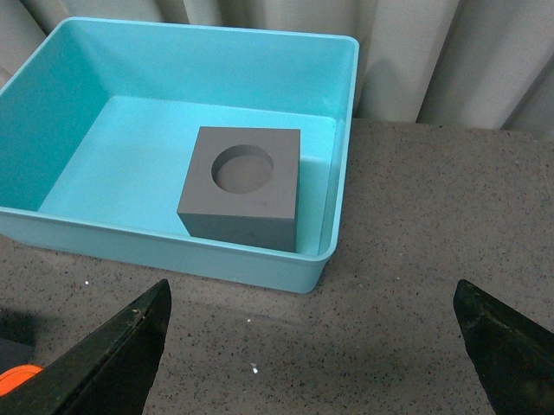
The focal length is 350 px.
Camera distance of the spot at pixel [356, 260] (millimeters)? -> ~320 mm
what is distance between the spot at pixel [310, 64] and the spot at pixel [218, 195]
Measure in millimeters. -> ~189 mm
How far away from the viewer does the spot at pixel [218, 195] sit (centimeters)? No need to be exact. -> ~27 cm
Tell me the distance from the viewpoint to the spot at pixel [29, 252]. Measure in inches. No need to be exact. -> ~13 in
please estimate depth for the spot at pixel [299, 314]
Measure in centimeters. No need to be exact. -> ~30 cm
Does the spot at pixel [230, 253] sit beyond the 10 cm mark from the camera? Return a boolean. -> true
